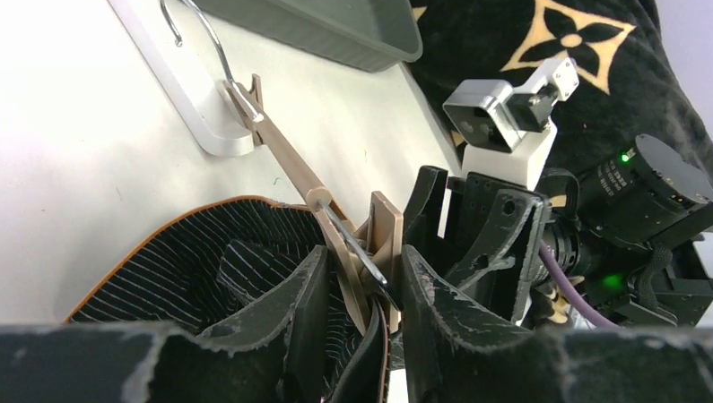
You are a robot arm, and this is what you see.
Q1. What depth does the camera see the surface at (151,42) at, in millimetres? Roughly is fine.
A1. 284 millimetres

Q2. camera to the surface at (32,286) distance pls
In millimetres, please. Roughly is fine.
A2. 202 millimetres

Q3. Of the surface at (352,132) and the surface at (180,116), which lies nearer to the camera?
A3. the surface at (180,116)

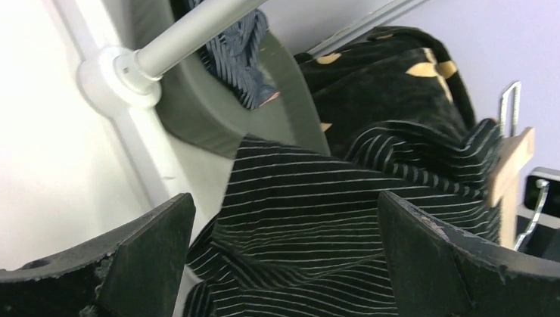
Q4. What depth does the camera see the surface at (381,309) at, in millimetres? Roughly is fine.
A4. 172 millimetres

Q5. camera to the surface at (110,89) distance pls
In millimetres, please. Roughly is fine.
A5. 247 millimetres

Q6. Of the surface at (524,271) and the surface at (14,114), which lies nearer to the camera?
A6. the surface at (524,271)

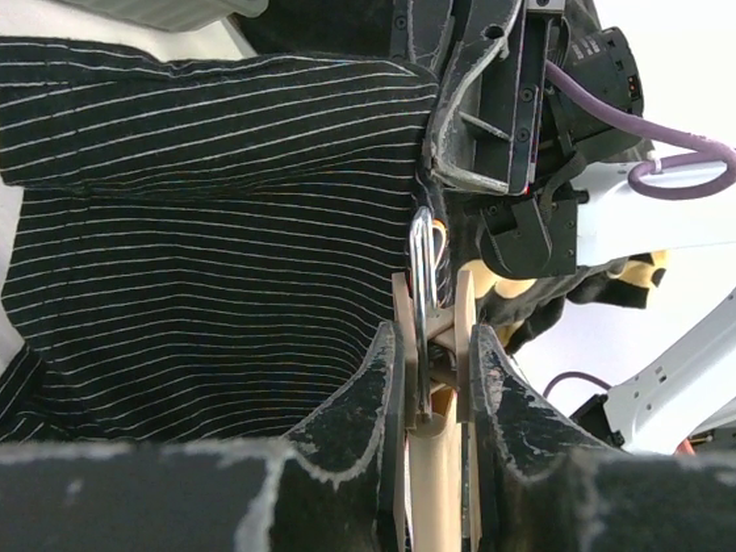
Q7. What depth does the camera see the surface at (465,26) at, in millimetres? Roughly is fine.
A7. 229 millimetres

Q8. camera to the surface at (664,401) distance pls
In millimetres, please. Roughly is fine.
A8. 452 millimetres

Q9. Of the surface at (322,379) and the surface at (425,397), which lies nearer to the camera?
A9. the surface at (425,397)

